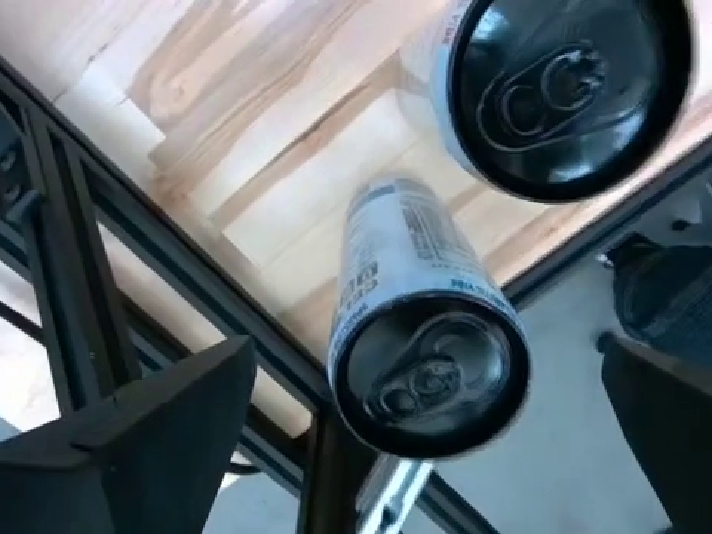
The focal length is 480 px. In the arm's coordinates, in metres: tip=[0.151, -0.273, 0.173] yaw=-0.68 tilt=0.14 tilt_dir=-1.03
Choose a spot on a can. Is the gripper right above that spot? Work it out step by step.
Can: at (427, 355)
Spot straight below the gripper: (412, 314)
Offset right in the image: about 0.004 m
Offset up in the image: about -0.012 m
Image right, in the arm's axes = (cos(yaw), sin(yaw)) = (cos(-0.68), sin(-0.68)) = (0.778, -0.629)
Image up, in the arm's axes = (-sin(yaw), cos(yaw)) = (0.629, 0.778)
Move = offset right * image right + offset up * image up = 0.004 * (0.778, -0.629) + (-0.012) * (0.629, 0.778) = (-0.004, -0.012) m
Target = tip + move = (0.151, -0.273) + (-0.004, -0.012) = (0.147, -0.285) m
Length of the move = sqrt((-0.004)^2 + (-0.012)^2) = 0.013 m
Lined up (within 0.02 m)? 0.013 < 0.02, so yes
